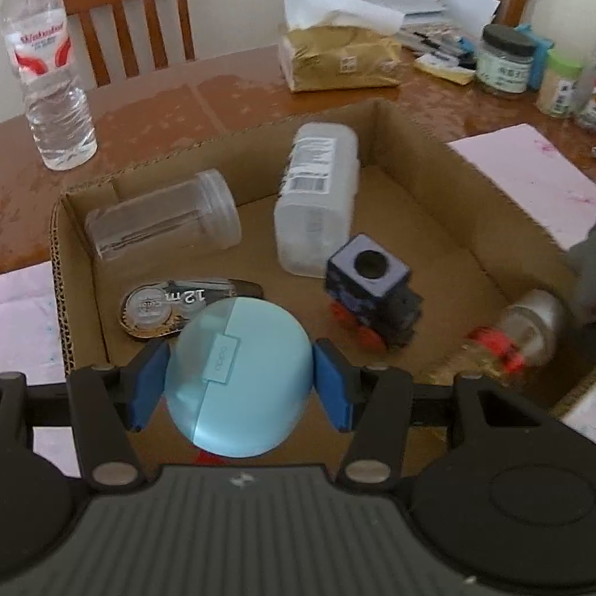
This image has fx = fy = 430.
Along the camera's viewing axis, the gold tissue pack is 42.4 cm out.
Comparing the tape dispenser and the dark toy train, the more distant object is the tape dispenser.
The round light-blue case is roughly 4.8 cm across.
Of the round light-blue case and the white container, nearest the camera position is the round light-blue case.
